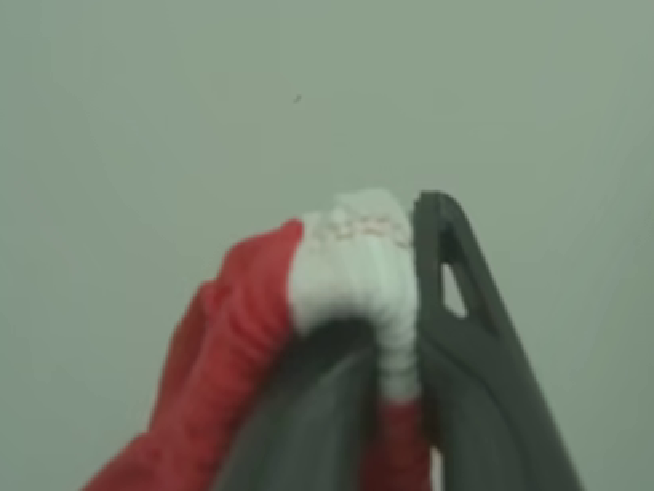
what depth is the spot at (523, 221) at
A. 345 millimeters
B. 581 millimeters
B
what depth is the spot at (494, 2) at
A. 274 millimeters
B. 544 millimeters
B
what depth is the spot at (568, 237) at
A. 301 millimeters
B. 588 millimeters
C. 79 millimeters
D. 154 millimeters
B
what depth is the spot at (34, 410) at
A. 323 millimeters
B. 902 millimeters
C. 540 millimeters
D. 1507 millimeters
C
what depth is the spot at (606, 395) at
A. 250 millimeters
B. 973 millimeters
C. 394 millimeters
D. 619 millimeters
D
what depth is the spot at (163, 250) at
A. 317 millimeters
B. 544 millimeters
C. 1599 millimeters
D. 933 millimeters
B
